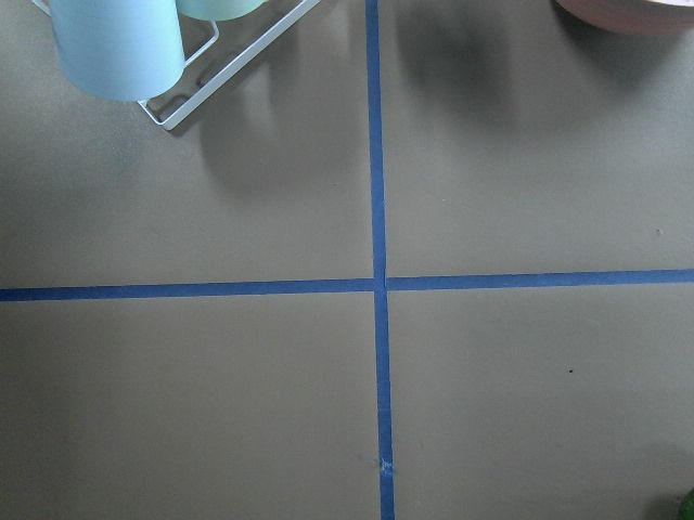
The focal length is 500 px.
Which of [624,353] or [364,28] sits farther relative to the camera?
[364,28]

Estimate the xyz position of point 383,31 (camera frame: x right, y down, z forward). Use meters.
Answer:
(0.028, -0.181, 0.395)

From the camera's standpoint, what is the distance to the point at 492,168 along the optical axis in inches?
15.00

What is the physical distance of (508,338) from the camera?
37.1cm

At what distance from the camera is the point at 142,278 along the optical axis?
1.285ft

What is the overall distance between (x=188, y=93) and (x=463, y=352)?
29.3 cm

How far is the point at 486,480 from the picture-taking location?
36.4cm

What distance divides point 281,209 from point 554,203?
0.206m

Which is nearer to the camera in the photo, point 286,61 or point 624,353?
point 624,353

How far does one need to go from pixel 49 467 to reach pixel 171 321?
0.479 ft

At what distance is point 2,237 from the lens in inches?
15.82

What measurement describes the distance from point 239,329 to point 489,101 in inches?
10.18

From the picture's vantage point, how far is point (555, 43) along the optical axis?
15.15 inches

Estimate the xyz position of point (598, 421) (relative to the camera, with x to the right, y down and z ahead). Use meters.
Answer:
(0.180, 0.114, 0.362)

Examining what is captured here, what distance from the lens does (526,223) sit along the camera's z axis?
376 mm

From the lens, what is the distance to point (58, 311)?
394 mm

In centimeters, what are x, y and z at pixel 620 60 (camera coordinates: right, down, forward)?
(20.7, -15.4, 38.1)

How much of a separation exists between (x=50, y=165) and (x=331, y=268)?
242 millimetres

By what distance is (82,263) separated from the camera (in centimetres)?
39.6

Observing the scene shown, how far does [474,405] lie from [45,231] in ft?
1.177
